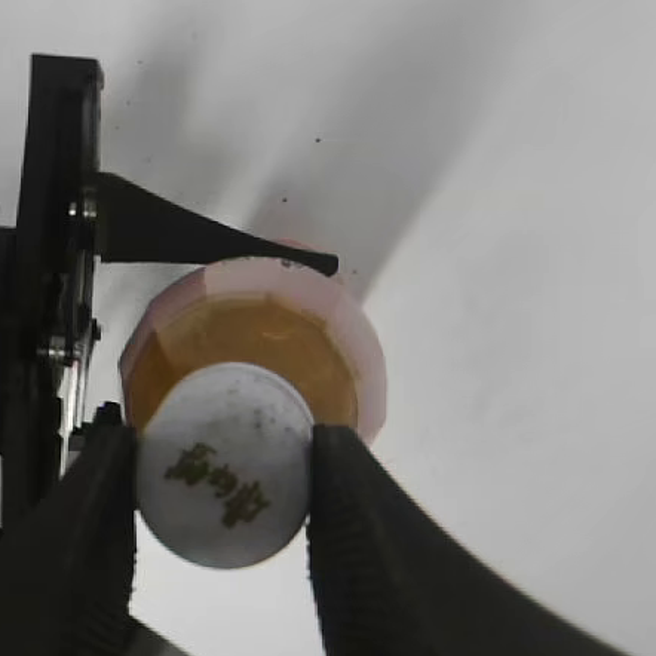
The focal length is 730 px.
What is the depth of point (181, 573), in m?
0.347
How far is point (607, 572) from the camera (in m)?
0.330
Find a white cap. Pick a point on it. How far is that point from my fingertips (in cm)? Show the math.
Where the fingertips would meet: at (226, 482), depth ≈ 12.1 cm
White cap: at (227, 438), depth ≈ 10.6 cm
Forward = object depth - fingertip depth = 10.6 - 12.1 = -1.5 cm
Right of the fingertips ≈ 0.0 cm
Down from the fingertips ≈ -1.0 cm
Distance = √(forward² + right² + down²) = √((-1.5)² + 0.0² + (-1.0)²) = 1.8 cm
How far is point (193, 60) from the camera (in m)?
0.315
